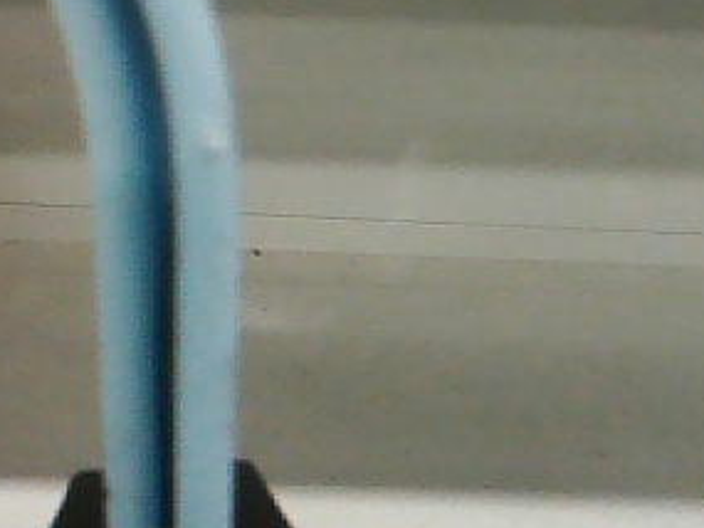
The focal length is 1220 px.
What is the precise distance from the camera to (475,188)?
65.2 centimetres

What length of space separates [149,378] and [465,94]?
0.55 metres

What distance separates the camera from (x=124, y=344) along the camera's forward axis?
0.09m

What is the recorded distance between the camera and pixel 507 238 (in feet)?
2.07

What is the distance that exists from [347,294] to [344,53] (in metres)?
0.12

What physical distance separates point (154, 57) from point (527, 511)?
1.297 feet

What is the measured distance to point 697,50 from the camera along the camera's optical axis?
2.060ft

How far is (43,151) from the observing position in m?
0.58

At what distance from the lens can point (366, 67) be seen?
0.61m

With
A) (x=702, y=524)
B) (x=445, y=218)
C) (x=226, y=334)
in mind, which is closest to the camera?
(x=226, y=334)

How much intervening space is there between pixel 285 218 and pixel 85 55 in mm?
536

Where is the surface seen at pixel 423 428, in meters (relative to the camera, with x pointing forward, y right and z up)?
(0.493, 0.028, -0.065)

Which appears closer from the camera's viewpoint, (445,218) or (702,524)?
(702,524)

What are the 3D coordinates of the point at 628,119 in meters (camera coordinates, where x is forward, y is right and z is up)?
(0.644, 0.137, 0.073)

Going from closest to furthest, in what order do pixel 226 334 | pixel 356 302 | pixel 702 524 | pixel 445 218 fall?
pixel 226 334 → pixel 702 524 → pixel 356 302 → pixel 445 218

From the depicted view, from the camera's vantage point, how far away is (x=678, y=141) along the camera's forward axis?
2.144 feet

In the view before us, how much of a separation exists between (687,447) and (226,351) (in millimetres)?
449

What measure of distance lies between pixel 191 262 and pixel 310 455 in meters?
0.39

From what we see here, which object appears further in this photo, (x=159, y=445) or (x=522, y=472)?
(x=522, y=472)

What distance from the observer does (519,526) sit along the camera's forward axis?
44.9cm

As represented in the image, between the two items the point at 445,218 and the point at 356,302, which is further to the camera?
the point at 445,218

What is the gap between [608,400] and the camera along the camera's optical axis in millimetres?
530

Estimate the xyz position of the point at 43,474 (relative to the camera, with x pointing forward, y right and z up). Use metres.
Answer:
(0.427, -0.110, -0.076)
